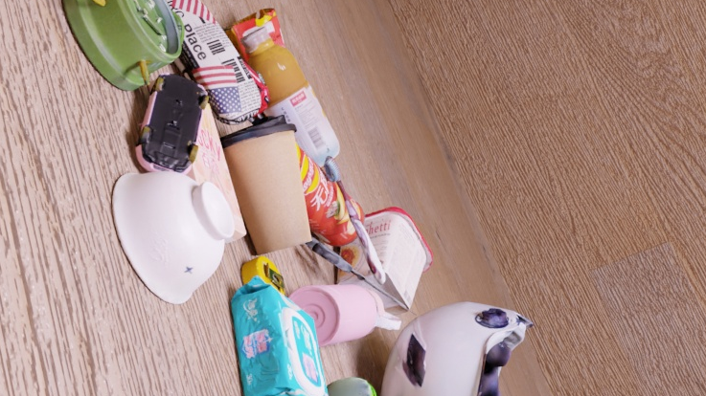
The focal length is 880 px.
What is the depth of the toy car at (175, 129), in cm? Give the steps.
Edges: (183, 76), (157, 171)
Physical span across the line of sight: about 9.0 cm
Apparent span = sqrt((183 - 157)^2 + (171 - 76)^2) = 98 px
Distance = focal length * physical span / apparent span = 880 * 9.0 / 98 = 80.8 cm
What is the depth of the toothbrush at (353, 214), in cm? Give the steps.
Edges: (326, 158), (384, 283)
Physical span across the line of sight: about 16.8 cm
Apparent span = sqrt((384 - 326)^2 + (283 - 158)^2) = 138 px
Distance = focal length * physical span / apparent span = 880 * 16.8 / 138 = 107.1 cm
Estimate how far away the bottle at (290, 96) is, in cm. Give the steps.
Edges: (250, 29), (325, 164)
Physical span across the line of sight: about 19.5 cm
Apparent span = sqrt((325 - 250)^2 + (164 - 29)^2) = 154 px
Distance = focal length * physical span / apparent span = 880 * 19.5 / 154 = 111.4 cm
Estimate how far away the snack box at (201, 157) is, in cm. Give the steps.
Edges: (187, 78), (234, 239)
Physical span across the line of sight: about 16.4 cm
Apparent span = sqrt((234 - 187)^2 + (239 - 78)^2) = 168 px
Distance = focal length * physical span / apparent span = 880 * 16.4 / 168 = 85.9 cm
